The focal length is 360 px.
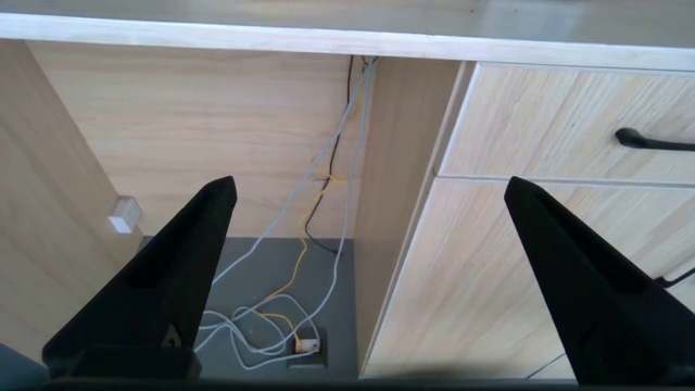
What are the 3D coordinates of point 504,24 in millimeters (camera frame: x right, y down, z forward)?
(120, -140, 278)

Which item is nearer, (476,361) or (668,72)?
(668,72)

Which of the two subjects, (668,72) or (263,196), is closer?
(668,72)

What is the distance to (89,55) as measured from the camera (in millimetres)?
795

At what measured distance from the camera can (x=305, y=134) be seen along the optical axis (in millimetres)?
955

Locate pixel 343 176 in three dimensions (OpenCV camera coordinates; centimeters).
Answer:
(-1.4, -8.3, 106.0)

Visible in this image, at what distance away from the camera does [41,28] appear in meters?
0.25

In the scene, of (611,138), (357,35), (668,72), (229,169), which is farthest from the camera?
(229,169)

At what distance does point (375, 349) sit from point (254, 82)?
2.158 feet

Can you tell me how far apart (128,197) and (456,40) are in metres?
1.15

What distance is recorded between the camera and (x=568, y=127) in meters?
0.33

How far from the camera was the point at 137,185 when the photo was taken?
109.2cm

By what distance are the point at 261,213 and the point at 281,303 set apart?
0.30 meters

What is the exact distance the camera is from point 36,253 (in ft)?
2.68

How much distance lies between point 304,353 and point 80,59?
922 millimetres

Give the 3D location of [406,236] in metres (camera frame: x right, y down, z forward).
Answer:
(0.075, 0.040, 0.472)

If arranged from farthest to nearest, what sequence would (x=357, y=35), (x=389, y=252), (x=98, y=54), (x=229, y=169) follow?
(x=229, y=169) > (x=98, y=54) > (x=389, y=252) > (x=357, y=35)

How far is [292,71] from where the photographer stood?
0.82 meters

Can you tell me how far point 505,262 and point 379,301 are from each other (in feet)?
0.81

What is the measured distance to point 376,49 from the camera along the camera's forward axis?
0.874 ft

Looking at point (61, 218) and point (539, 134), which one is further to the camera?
point (61, 218)

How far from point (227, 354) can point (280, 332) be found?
159 mm

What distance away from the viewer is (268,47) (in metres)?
0.26
